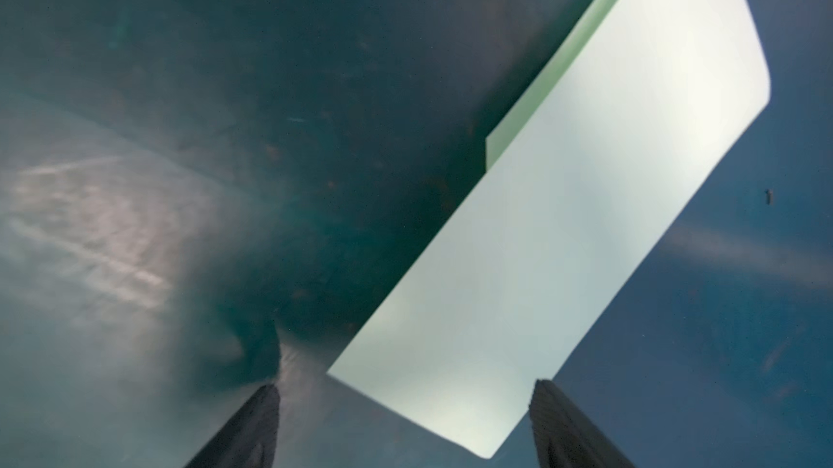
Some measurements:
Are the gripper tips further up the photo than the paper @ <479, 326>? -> no
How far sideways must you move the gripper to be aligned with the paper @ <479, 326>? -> 3.6 centimeters to the right
